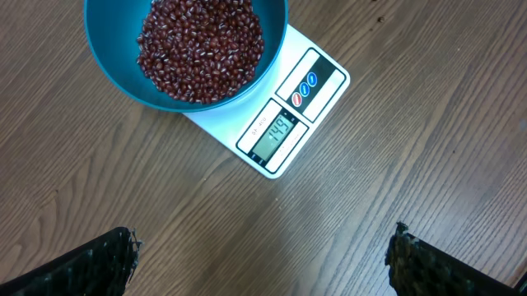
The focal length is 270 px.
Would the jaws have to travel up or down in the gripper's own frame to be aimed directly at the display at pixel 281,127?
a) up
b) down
b
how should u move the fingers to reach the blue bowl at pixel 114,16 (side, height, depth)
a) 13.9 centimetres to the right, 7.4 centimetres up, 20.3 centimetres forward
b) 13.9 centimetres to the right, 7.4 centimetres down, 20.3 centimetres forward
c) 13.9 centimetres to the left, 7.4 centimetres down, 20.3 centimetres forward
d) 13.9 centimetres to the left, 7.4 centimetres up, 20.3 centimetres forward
d
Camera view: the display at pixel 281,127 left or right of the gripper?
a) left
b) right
b
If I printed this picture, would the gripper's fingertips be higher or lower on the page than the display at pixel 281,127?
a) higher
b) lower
b
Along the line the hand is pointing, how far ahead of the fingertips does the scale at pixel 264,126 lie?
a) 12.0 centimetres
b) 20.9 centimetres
b
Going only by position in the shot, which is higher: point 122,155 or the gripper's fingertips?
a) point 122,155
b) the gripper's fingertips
a
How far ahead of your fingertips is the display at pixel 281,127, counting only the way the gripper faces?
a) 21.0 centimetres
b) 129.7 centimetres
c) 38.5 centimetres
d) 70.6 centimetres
a
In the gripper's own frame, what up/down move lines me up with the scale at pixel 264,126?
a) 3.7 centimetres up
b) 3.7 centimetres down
b
